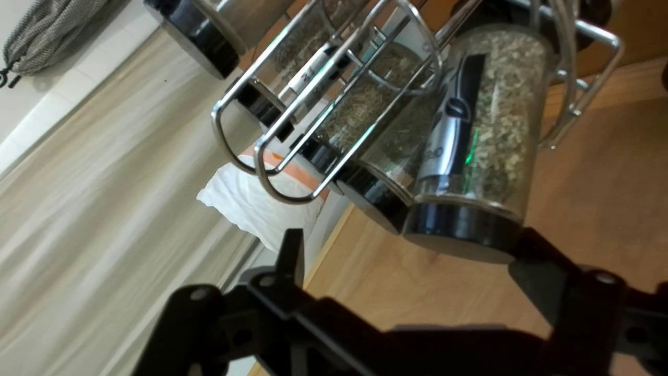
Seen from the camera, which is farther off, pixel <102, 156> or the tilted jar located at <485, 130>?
Pixel <102, 156>

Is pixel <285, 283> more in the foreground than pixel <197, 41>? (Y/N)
Y

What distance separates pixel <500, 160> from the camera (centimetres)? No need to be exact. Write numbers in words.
Fourteen centimetres

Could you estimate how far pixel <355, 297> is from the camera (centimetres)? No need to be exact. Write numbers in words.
Forty-eight centimetres

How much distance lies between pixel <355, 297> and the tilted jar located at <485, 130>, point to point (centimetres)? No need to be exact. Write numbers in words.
Thirty-seven centimetres

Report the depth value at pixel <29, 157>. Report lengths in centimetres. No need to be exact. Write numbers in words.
One hundred forty-four centimetres

